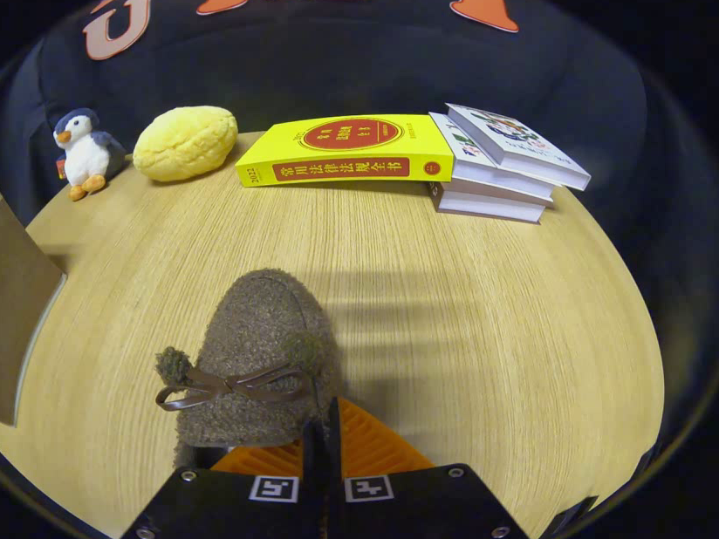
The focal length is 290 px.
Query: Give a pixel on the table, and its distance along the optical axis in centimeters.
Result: (473, 336), 20.6 cm
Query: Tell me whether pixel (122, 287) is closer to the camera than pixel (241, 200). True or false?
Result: True.
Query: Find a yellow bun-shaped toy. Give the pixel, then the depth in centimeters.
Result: (185, 142), 30.1 cm
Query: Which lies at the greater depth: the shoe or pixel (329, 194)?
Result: pixel (329, 194)
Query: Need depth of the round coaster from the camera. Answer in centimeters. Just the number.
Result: Not in frame.
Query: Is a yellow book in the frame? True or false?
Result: True.
